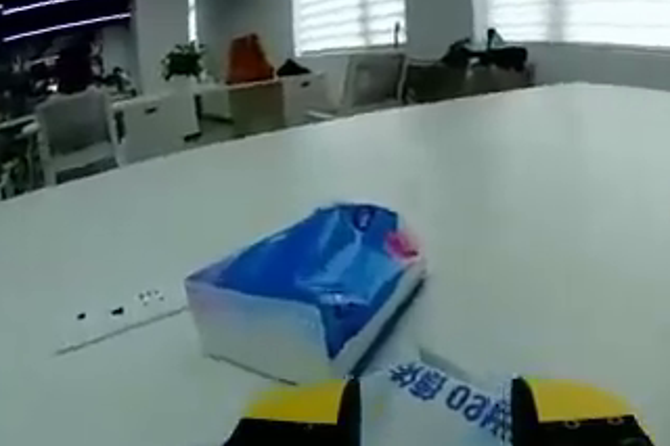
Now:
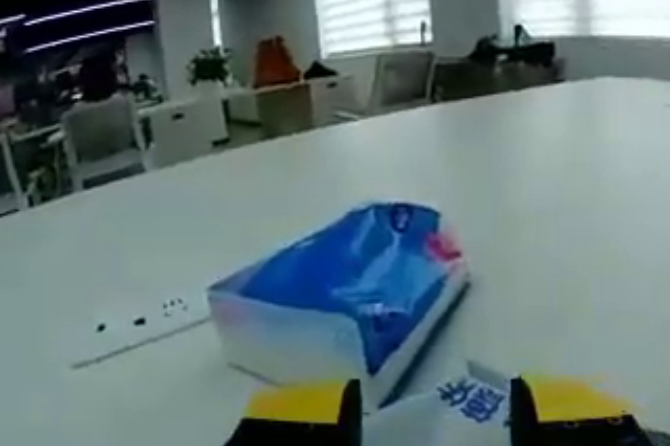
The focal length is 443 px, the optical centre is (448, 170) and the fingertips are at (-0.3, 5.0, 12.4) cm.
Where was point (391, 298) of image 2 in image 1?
[351, 290]
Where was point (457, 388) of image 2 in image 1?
[407, 370]
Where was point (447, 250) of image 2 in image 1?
[404, 248]
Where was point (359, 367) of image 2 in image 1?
[321, 351]
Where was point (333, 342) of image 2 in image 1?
[301, 329]
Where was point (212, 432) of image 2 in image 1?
[191, 418]
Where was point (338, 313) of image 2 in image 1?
[303, 302]
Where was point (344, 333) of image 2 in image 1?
[309, 321]
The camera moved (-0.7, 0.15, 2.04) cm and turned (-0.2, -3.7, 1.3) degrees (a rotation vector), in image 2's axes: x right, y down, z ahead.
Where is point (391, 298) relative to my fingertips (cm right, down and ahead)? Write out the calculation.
Match in image 1: (351, 290)
Lens distortion: small
With the camera's turn undone = (351, 290) rotated by (0.2, 3.7, -1.3) degrees = (383, 289)
Disparity in y = 289 - 298 = -9 px, too small to triangulate
Depth: about 21.0 cm
Right of the camera: about -2.8 cm
Down from the camera: about 6.3 cm
From the fingertips = (right, down, depth) - fingertips = (-2.8, 6.3, 21.0) - (-0.3, 5.0, 12.4) = (-2.5, 1.3, 8.6) cm
Between the fingers? no
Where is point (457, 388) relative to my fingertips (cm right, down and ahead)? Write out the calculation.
Match in image 1: (407, 370)
Lens distortion: too large to triangulate
Depth: about 17.4 cm
Right of the camera: about 0.4 cm
Down from the camera: about 9.4 cm
From the fingertips = (right, down, depth) - fingertips = (0.4, 9.4, 17.4) - (-0.3, 5.0, 12.4) = (0.7, 4.4, 5.0) cm
Between the fingers? no
